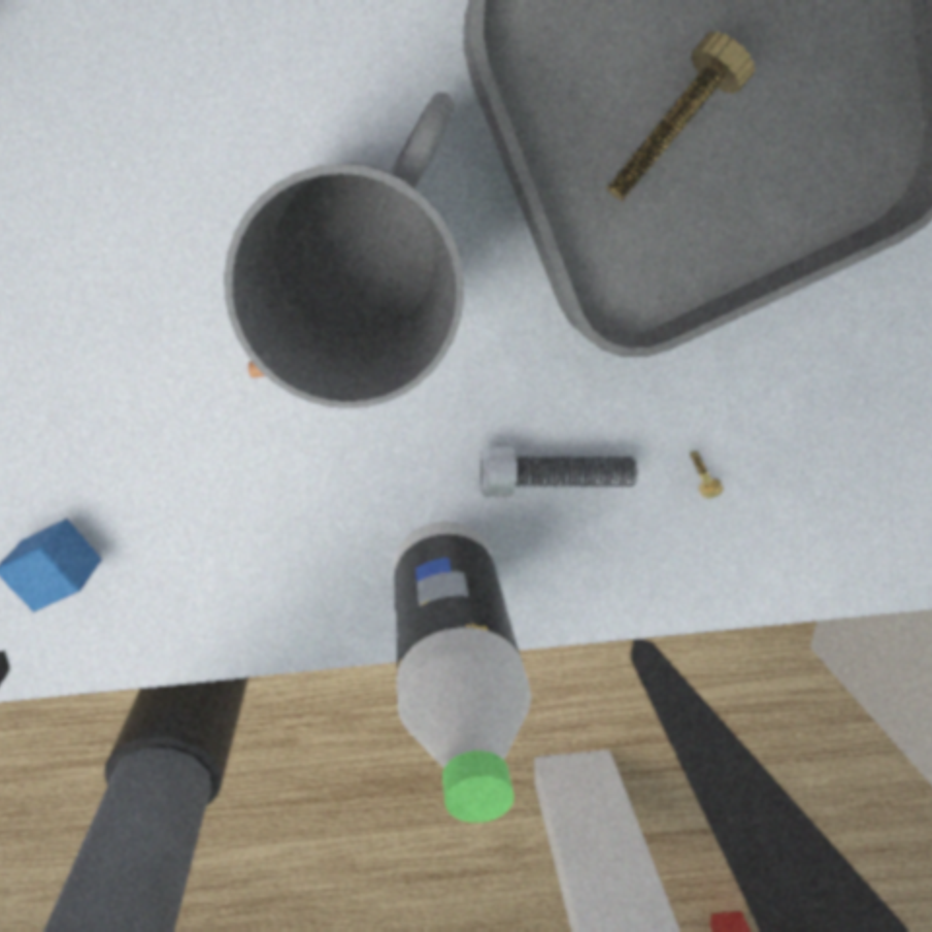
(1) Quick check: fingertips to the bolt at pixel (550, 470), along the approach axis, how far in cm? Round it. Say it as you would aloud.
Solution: Twenty-six centimetres
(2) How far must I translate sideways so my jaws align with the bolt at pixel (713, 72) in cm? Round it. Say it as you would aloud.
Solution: Sixteen centimetres right
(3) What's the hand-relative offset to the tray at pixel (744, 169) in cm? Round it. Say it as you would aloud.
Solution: Twenty centimetres right, eight centimetres up, twenty-eight centimetres forward
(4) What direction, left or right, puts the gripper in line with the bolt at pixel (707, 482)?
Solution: Right
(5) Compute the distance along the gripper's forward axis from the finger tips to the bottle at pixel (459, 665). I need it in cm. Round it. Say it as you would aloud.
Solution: Sixteen centimetres
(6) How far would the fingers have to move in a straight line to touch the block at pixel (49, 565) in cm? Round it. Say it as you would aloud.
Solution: Thirty-four centimetres
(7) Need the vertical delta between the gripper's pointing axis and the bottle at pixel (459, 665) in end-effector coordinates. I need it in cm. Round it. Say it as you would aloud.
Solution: Fourteen centimetres down
